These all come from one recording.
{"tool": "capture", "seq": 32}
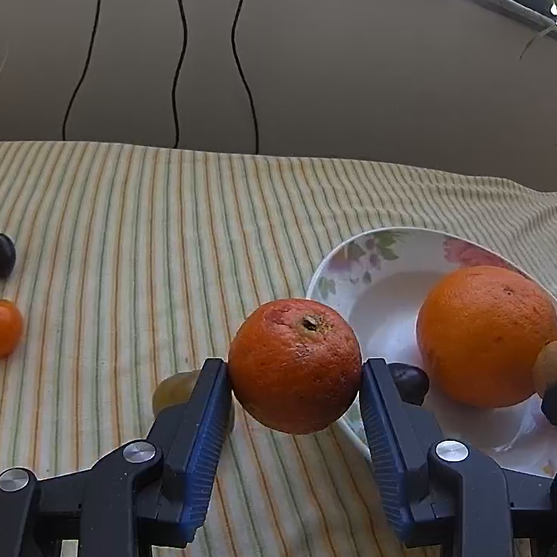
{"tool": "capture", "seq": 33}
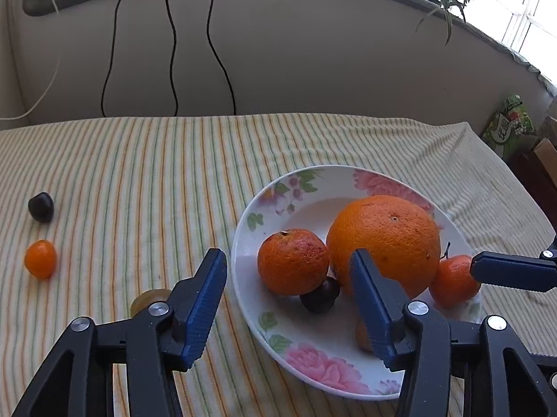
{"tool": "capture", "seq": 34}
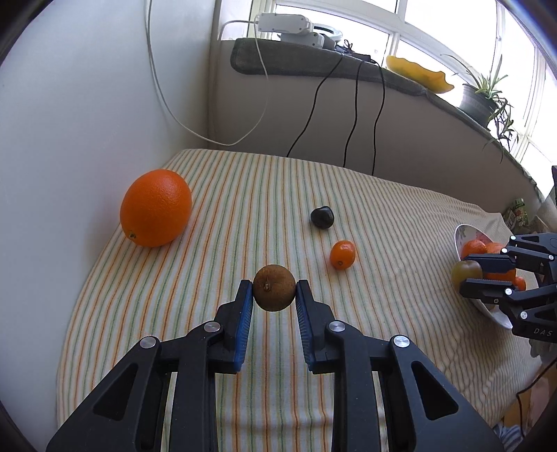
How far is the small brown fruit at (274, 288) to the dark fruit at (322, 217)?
12.4 cm
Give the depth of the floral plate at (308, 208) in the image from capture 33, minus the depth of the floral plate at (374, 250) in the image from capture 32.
-3.2 cm
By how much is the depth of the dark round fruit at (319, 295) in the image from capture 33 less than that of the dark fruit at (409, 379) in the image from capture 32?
2.9 cm
